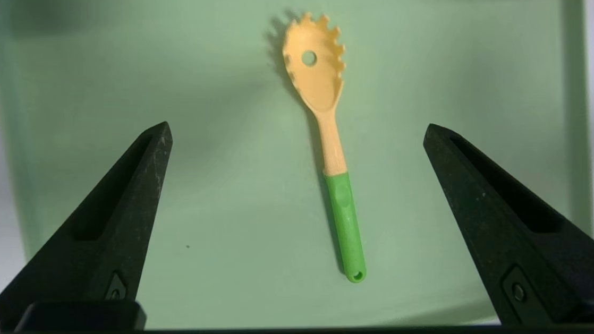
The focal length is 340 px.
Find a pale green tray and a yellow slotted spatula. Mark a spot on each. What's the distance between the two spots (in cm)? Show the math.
Pale green tray: at (93, 84), depth: about 20.7 cm
Yellow slotted spatula: at (332, 147), depth: about 21.7 cm
Gap in the image plane: about 15.2 cm
Depth gap = 21.7 - 20.7 = 1.0 cm
Distance = sqrt(gap in the image plane^2 + depth gap^2) = sqrt(15.2^2 + 1.0^2) = 15.2 cm
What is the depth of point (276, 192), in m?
0.228
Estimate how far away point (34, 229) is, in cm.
20.8
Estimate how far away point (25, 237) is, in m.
0.207
